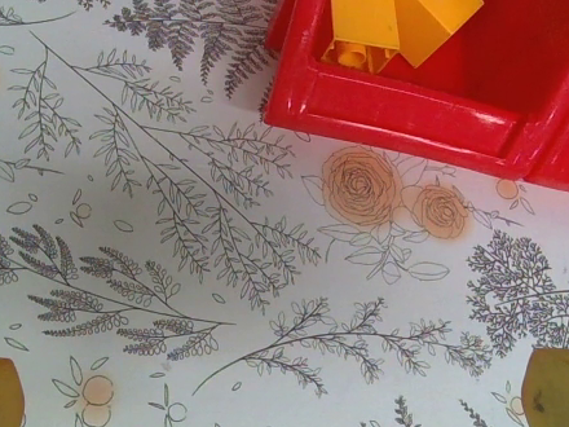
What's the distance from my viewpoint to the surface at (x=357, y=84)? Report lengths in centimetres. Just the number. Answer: 19.7
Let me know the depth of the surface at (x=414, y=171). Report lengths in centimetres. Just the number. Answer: 24.6
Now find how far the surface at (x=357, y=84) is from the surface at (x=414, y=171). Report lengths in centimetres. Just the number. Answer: 6.7
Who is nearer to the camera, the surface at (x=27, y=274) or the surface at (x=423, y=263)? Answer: surface at (x=27, y=274)
